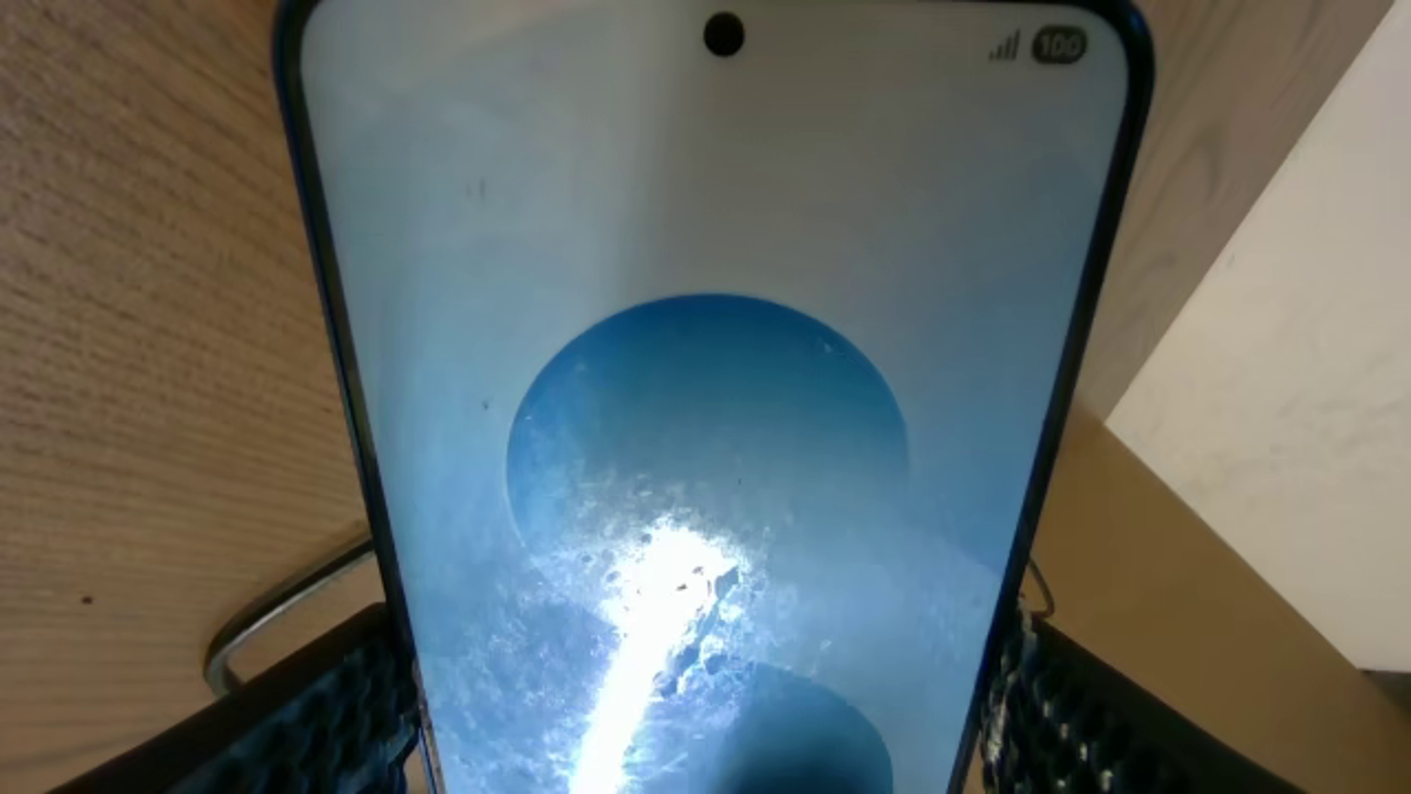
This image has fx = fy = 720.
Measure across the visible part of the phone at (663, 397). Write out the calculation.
True size ≈ 7.7 cm
Endpoints: (345, 397), (1068, 397)
Size in the image = 1068 - 345 = 723 px
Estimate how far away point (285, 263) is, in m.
0.12
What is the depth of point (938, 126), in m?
0.07
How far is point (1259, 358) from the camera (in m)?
0.57
